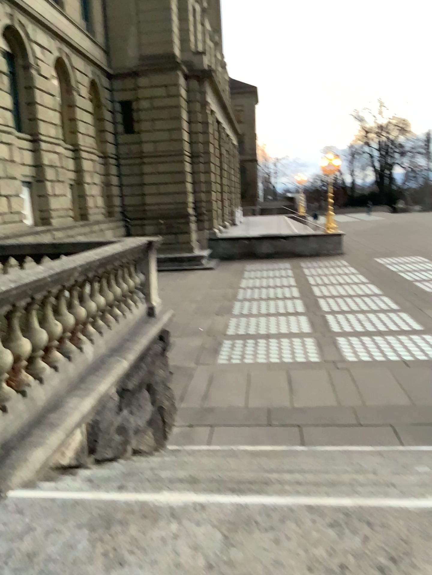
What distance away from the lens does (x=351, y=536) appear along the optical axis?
85.3 inches

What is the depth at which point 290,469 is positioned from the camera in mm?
3879

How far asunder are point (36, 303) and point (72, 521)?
5.83 feet

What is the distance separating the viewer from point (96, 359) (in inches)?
183

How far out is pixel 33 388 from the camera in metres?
3.57

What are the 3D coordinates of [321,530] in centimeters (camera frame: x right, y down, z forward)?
(50, 116, 222)

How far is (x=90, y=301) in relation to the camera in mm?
4781

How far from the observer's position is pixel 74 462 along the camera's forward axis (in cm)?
371

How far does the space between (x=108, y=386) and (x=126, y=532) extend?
2.22 metres

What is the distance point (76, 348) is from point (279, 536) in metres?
2.77

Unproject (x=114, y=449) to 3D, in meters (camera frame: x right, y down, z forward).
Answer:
(-0.95, 1.60, 4.54)

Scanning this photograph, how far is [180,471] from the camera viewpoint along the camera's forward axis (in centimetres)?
381

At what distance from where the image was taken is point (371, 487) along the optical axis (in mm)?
3371

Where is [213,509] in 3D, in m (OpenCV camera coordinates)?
(-0.01, 1.15, 2.40)

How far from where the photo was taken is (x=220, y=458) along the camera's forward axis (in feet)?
14.0
